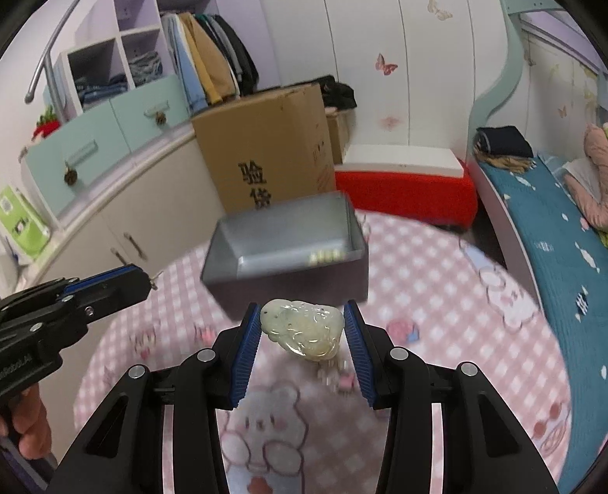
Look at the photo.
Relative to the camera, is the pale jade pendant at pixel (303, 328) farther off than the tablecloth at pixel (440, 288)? no
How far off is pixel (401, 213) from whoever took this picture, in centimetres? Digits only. 121.0
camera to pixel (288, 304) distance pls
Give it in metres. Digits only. 0.123
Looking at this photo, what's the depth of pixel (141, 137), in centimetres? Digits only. 69.5
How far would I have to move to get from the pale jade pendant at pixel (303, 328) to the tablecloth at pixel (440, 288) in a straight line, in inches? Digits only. 6.8
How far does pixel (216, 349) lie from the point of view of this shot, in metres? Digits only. 0.080
